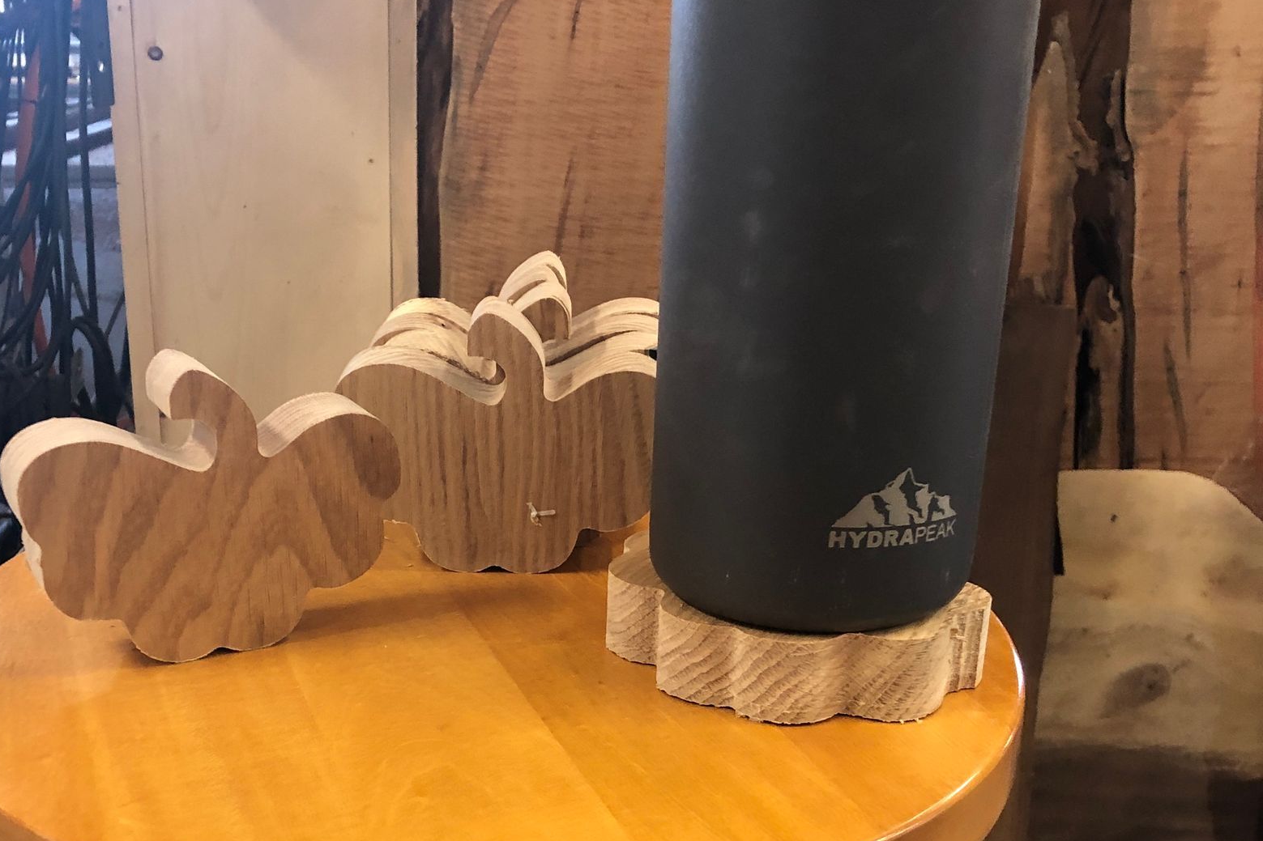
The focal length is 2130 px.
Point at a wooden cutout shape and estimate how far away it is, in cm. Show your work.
Position in the image: (200, 513)
Edges: (21, 525), (394, 488)
Size in the image = √((394 - 21)² + (525 - 488)²) = 375 px
Real size ≈ 10.0 cm
Distance from the camera = focal length · real size / size in the image = 2130 · 10.0 / 375 = 56.8 cm
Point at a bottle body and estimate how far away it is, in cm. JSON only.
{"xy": [845, 188], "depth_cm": 49.3}
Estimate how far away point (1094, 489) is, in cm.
128.2
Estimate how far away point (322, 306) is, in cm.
109.4
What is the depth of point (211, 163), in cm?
105.6
